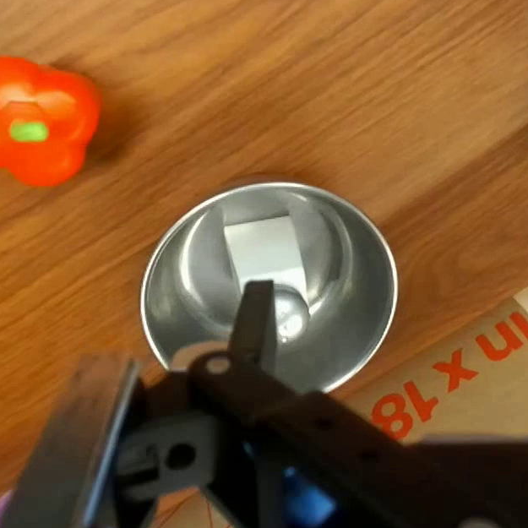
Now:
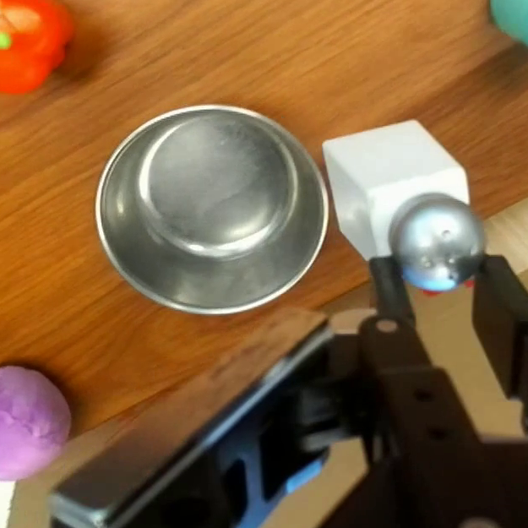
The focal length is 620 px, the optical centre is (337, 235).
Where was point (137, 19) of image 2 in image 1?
[171, 90]
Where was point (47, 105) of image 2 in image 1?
[73, 188]
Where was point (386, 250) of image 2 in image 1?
moved
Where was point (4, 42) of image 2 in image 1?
[40, 133]
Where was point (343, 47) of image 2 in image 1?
[395, 105]
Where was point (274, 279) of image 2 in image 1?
[334, 363]
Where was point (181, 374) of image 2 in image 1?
hidden
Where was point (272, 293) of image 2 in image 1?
[335, 380]
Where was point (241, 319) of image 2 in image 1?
hidden
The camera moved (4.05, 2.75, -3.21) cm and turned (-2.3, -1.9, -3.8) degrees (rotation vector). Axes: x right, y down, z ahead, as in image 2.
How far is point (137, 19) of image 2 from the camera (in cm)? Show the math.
Same point in image 1: (171, 90)
Lens distortion: small
Without the rotation = (171, 90) rotated by (2.3, 1.9, 3.8) degrees = (202, 55)
Parallax in x = 202 - 137 = 65 px
Pixels from centre = 202 - 337 = -135 px
Depth = (focal length * move right - pixels from centre * move ahead) / parallax = (620 * 4.05 - (-135) * (-3.21)) / 65 = (2511 - 433.35) / 65 = 2077.65 / 65 = 32.0 cm
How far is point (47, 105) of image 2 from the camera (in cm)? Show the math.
Same point in image 1: (73, 188)
Lens distortion: small
Without the rotation = (73, 188) rotated by (2.3, 1.9, 3.8) degrees = (100, 147)
Parallax in x = 100 - 47 = 53 px
Pixels from centre = 100 - 337 = -237 px
Depth = (focal length * move right - pixels from centre * move ahead) / parallax = (620 * 4.05 - (-237) * (-3.21)) / 53 = (2511 - 760.77) / 53 = 1750.23 / 53 = 33.0 cm
